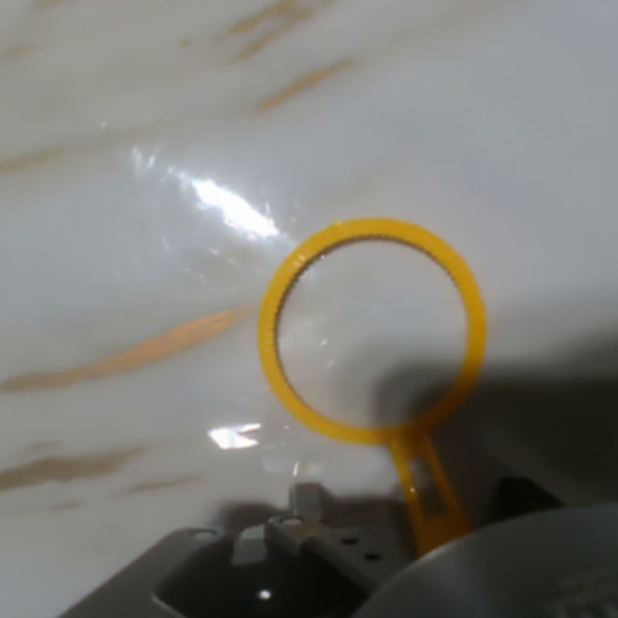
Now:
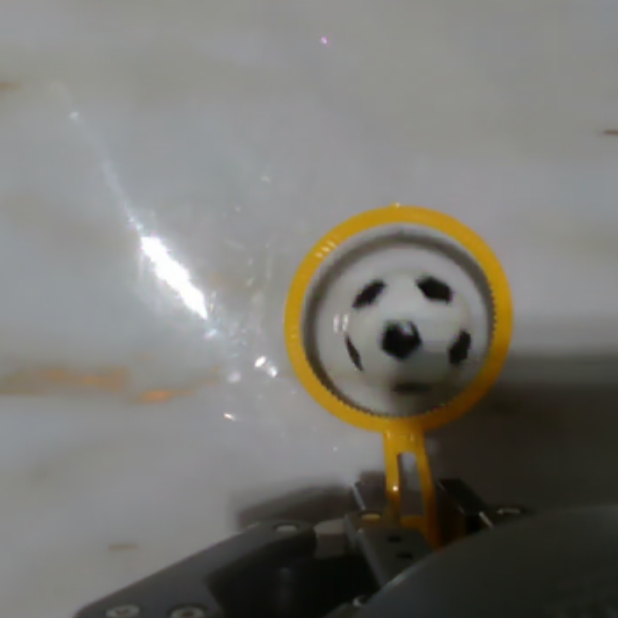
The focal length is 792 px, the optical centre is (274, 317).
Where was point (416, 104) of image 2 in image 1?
out of view
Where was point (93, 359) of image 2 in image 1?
out of view
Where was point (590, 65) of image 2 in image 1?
out of view
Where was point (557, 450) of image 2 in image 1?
out of view
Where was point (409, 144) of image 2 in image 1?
out of view
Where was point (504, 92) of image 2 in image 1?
out of view
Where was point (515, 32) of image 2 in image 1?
out of view
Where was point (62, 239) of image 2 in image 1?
out of view
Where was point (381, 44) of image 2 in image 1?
out of view
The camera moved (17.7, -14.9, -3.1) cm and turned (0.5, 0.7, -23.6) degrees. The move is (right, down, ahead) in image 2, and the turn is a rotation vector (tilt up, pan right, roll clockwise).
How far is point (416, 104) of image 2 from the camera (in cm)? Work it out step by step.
Same point in image 1: out of view, so can't triangulate
Depth ≈ 24.1 cm
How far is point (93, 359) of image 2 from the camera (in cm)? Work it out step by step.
Same point in image 1: out of view, so can't triangulate
Depth ≈ 24.3 cm
